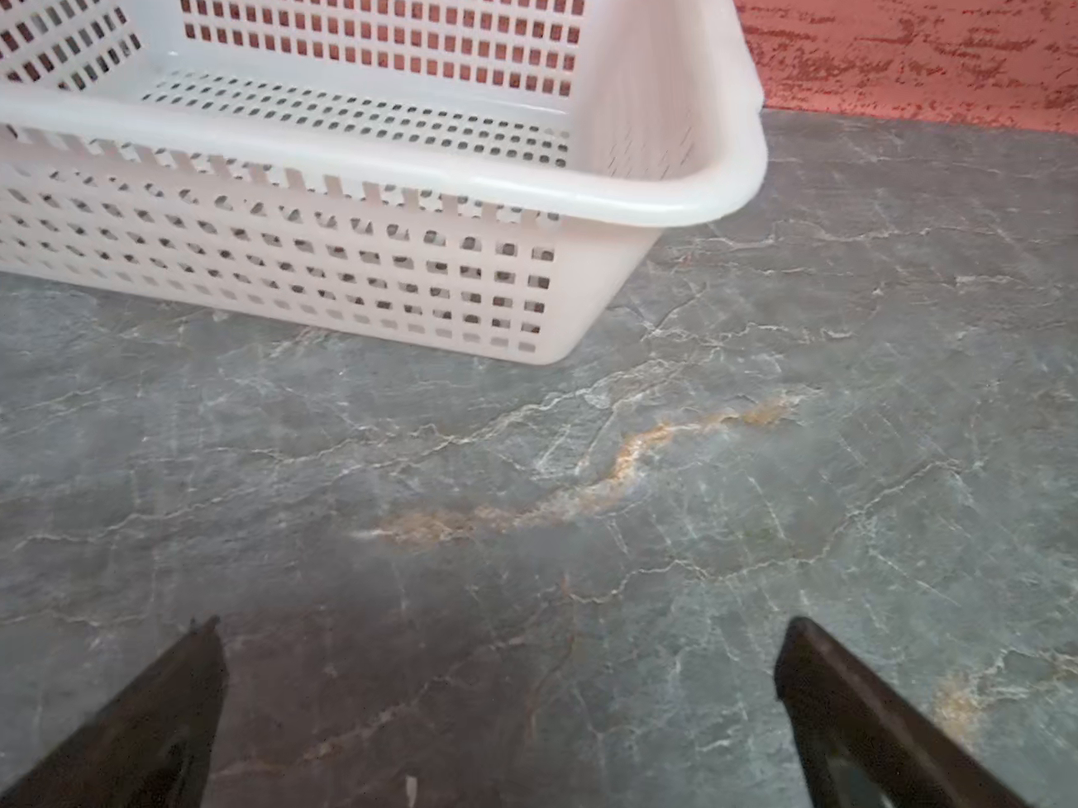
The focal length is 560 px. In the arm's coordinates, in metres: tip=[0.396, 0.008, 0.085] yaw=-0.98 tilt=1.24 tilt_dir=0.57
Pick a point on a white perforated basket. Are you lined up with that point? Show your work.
White perforated basket: pixel (230, 125)
Going straight down, the gripper lands at: (475, 752)
Error right in the picture ≈ -0.064 m
Error up in the picture ≈ 0.095 m
Picture right, in the arm's axes = (cos(yaw), sin(yaw)) = (cos(-0.98), sin(-0.98)) = (0.557, -0.830)
Picture up, in the arm's axes = (-sin(yaw), cos(yaw)) = (0.830, 0.557)
Move = error right · picture right + error up · picture up = -0.064 · (0.557, -0.830) + 0.095 · (0.830, 0.557) = (0.043, 0.106) m
Goal = tip + move = (0.396, 0.008) + (0.043, 0.106) = (0.439, 0.114) m
Distance to move = √(0.043² + 0.106²) = 0.114 m
Lined up (within 0.02 m)? 0.114 ≥ 0.02, so no
